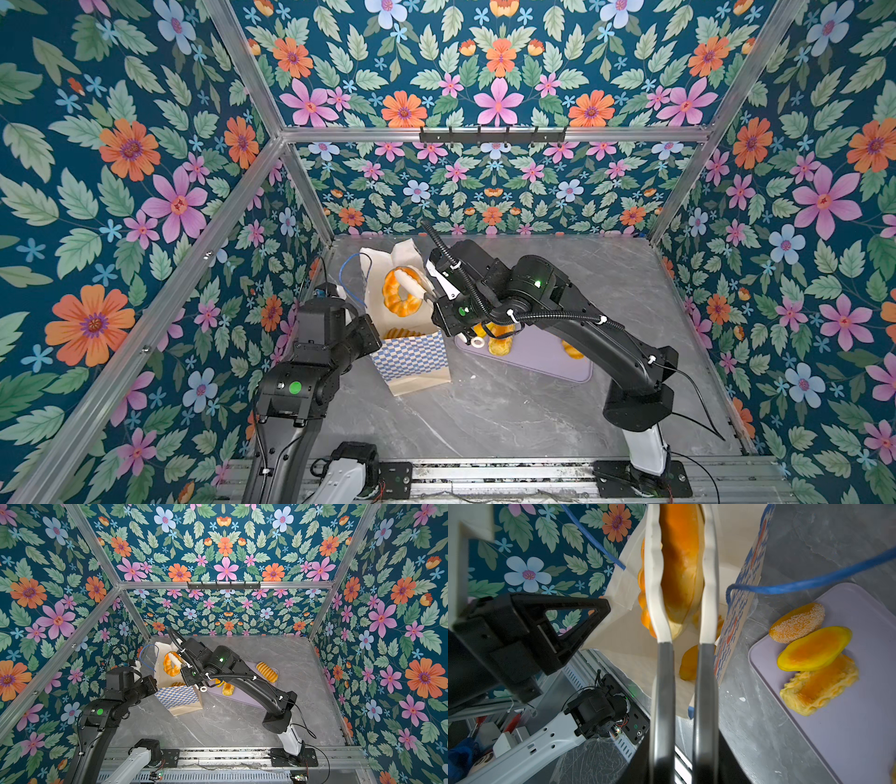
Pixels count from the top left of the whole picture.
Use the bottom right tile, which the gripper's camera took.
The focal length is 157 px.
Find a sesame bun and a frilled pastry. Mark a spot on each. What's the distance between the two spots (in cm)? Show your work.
Sesame bun: pixel (797, 622), depth ≈ 31.1 cm
Frilled pastry: pixel (821, 683), depth ≈ 29.6 cm
Offset across the image ≈ 11.5 cm
Depth offset = 31.1 - 29.6 = 1.5 cm
Total distance = sqrt(offset across the image^2 + depth offset^2) = sqrt(11.5^2 + 1.5^2) = 11.6 cm
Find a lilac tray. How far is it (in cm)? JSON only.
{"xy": [860, 734], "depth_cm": 30.1}
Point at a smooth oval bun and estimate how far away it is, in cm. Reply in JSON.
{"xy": [813, 649], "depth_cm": 29.3}
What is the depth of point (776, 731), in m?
0.343
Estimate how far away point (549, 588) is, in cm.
43.9
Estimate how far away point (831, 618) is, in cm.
34.3
